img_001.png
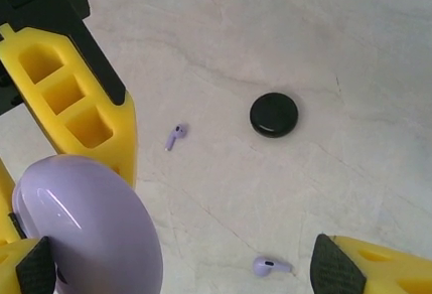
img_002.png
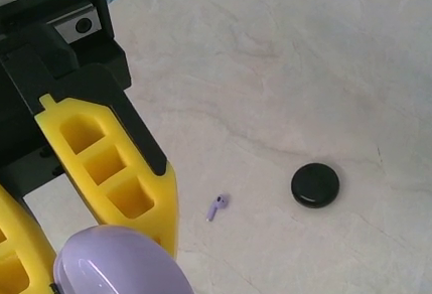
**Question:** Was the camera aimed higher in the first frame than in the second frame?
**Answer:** no

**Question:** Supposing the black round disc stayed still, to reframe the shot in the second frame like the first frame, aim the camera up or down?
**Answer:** down

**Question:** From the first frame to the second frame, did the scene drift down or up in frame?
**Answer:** down

